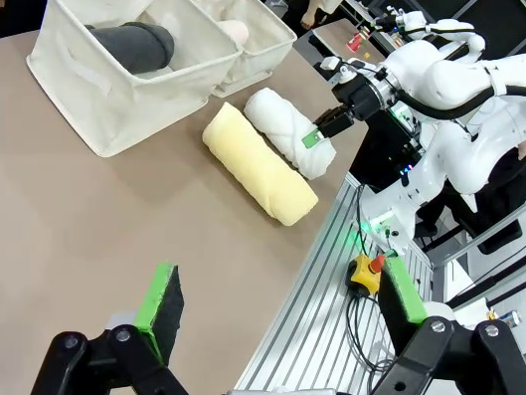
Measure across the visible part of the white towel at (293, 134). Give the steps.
Actual size ≈ 20.7 cm
Opposite edges: (253, 94), (327, 168)
Apparent size = √((327 − 253)² + (168 − 94)²) = 105 px
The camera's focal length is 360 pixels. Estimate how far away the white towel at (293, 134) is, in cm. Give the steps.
Distance from the camera = focal length × actual size / apparent size = 360 × 20.7 / 105 = 71.0 cm
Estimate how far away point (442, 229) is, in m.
2.902
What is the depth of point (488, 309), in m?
1.228
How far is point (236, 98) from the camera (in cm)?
74.6
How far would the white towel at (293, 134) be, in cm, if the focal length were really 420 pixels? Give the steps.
Distance from the camera = focal length × actual size / apparent size = 420 × 20.7 / 105 = 82.8 cm
